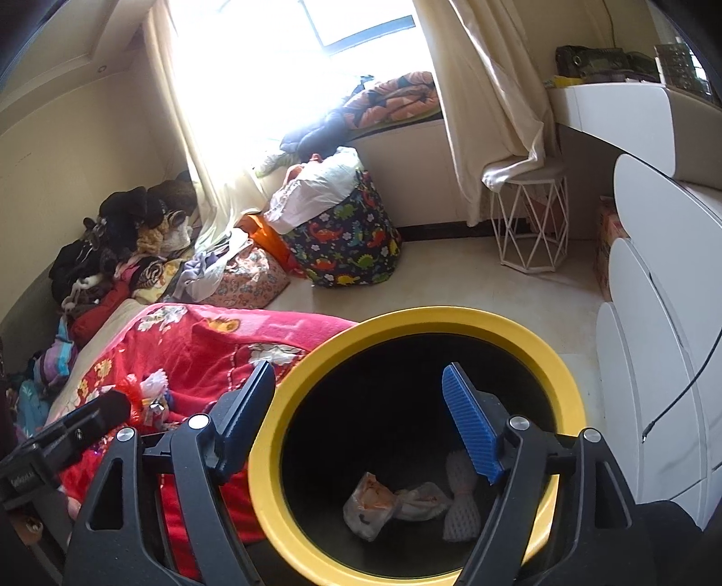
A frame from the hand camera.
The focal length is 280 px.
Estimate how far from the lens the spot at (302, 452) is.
0.23 meters

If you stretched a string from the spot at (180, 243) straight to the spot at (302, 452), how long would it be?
1.76 meters

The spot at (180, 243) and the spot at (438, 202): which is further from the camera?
the spot at (180, 243)

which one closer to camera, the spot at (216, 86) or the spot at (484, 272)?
the spot at (484, 272)

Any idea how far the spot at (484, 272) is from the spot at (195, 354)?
1.10 meters

